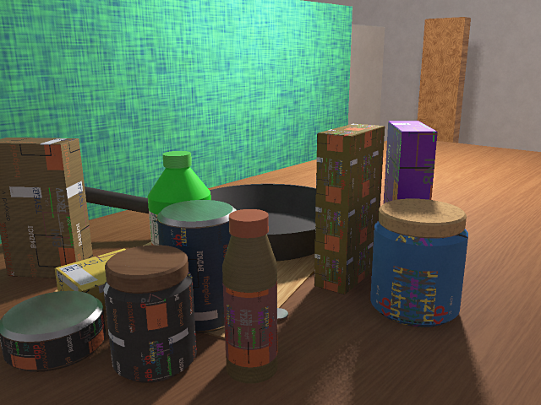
The bottle seen at (250, 299) appears at a camera distance of 15 inches.
The jar seen at (150, 312) appears at a camera distance of 15 inches.
The spot at pixel (428, 267) appears at a camera distance of 18 inches.
The can seen at (51, 331) appears at a camera distance of 16 inches.
